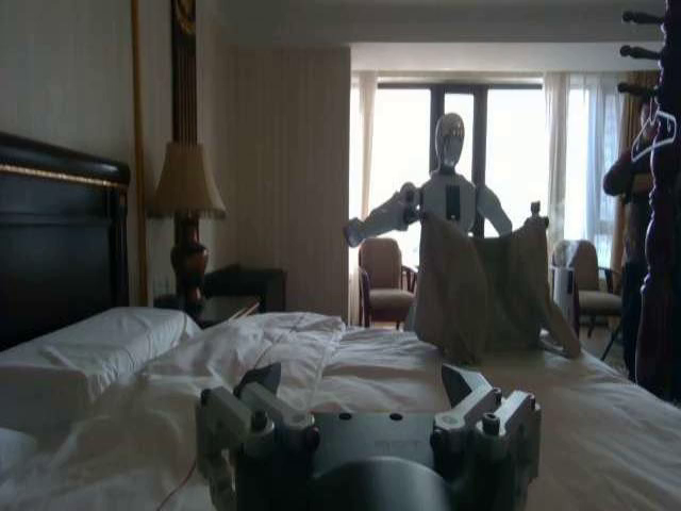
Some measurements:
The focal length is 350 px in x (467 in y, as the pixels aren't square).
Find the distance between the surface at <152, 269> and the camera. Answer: It's roughly 2.05 meters from the lens.
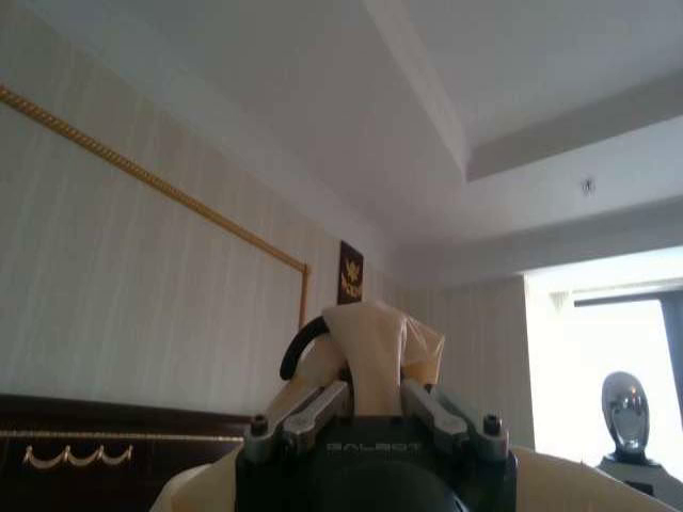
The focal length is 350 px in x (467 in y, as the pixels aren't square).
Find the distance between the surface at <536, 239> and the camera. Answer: It's roughly 3.06 meters from the lens.
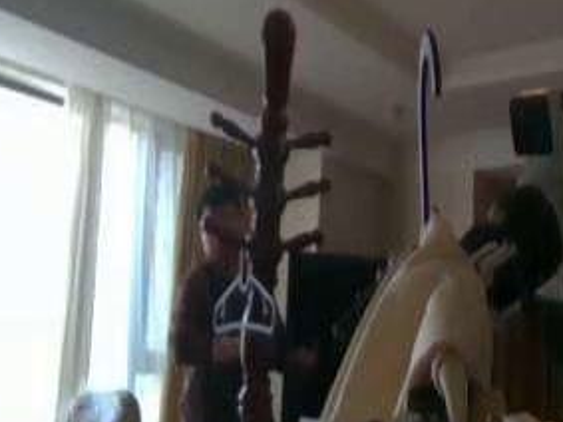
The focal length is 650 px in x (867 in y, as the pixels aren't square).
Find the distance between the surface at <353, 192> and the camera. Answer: It's roughly 5.65 meters from the lens.
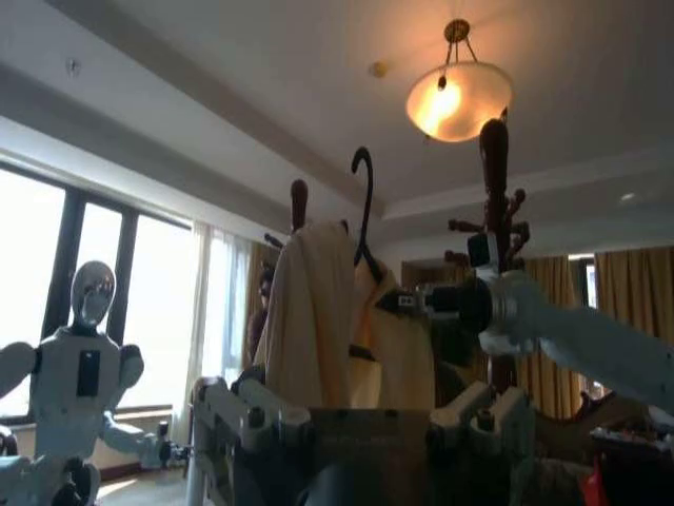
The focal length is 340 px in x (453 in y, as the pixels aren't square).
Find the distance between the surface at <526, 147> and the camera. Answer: It's roughly 3.13 meters from the lens.
